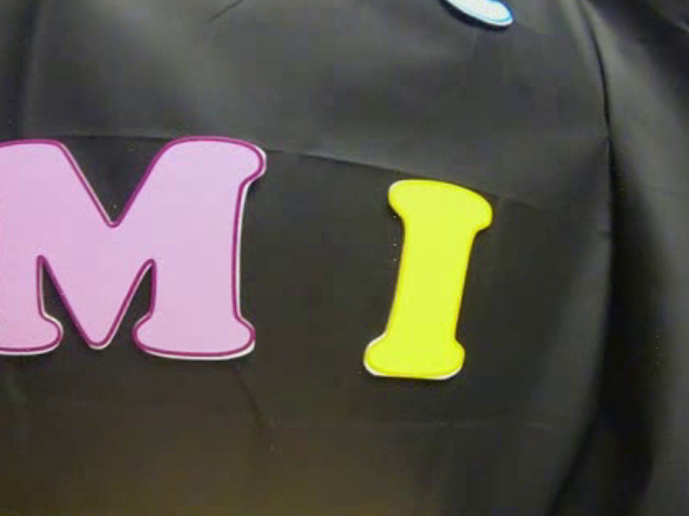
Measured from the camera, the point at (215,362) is 23.7 in away.
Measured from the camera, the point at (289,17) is 24.4 in away.
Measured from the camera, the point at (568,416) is 32.2 in away.
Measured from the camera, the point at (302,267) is 24.8 in away.
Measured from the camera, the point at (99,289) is 21.6 in away.
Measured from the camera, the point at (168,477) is 23.8 in away.
